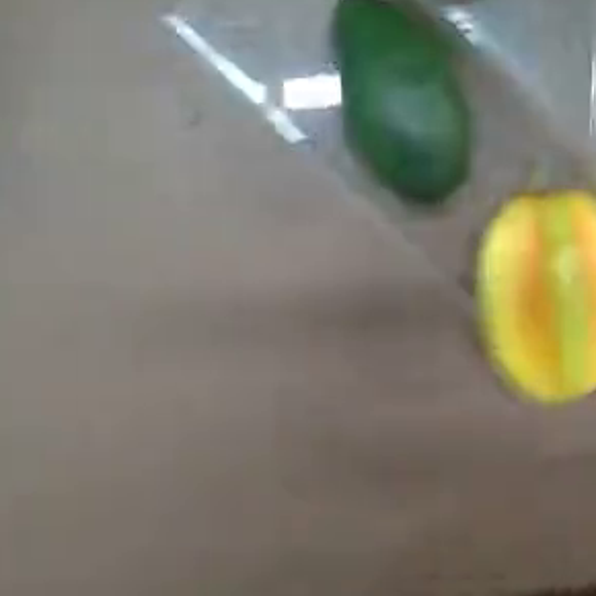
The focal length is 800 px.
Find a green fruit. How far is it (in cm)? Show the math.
Location: (403, 105)
Opposite edges: (392, 2), (416, 202)
Apparent size = √((416 − 392)² + (202 − 2)²) = 201 px
Real size ≈ 8.6 cm
Depth = focal length × real size ÷ apparent size = 800 × 8.6 ÷ 201 = 34.2 cm
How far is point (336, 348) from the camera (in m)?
0.454
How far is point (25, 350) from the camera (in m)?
0.443
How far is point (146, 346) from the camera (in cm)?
44.7
